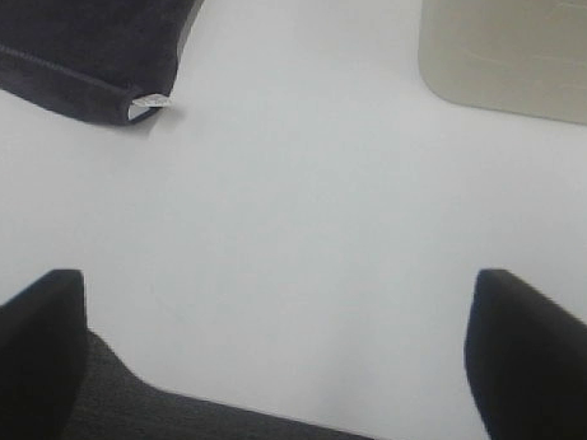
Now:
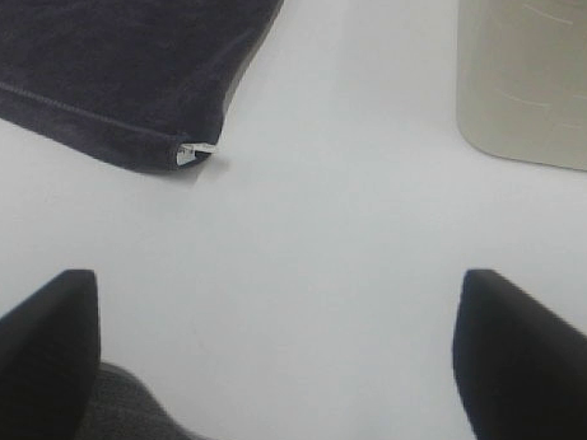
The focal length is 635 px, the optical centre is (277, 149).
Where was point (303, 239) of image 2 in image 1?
[259, 196]
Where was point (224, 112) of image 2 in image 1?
[179, 57]
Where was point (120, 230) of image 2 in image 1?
[74, 189]
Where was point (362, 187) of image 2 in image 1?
[319, 139]
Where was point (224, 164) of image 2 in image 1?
[180, 113]
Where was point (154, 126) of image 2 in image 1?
[105, 74]
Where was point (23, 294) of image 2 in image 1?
out of view
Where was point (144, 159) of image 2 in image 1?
[95, 112]
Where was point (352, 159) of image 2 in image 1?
[309, 108]
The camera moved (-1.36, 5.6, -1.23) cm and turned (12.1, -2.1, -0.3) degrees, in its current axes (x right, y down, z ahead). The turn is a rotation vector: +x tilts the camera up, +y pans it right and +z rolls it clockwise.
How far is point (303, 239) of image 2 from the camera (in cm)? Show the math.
Same point in image 1: (259, 196)
Lens distortion: small
With the camera's turn undone = (259, 196) rotated by (-12.1, 2.1, 0.3) degrees = (282, 335)
Disparity in y = 335 - 239 = 96 px
Pixels from centre = 335 - 149 = 186 px
Depth = (focal length * move down - pixels from centre * move ahead) / disparity = (635 * 5.6 - 186 * (-1.23)) / 96 = (3556 - (-228.78)) / 96 = 3784.78 / 96 = 39.4 cm
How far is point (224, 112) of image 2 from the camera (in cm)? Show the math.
Same point in image 1: (179, 57)
Lens distortion: small
With the camera's turn undone = (179, 57) rotated by (-12.1, 2.1, 0.3) degrees = (204, 191)
Disparity in y = 191 - 112 = 79 px
Pixels from centre = 191 - 149 = 42 px
Depth = (focal length * move down - pixels from centre * move ahead) / disparity = (635 * 5.6 - 42 * (-1.23)) / 79 = (3556 - (-51.66)) / 79 = 3607.66 / 79 = 45.7 cm
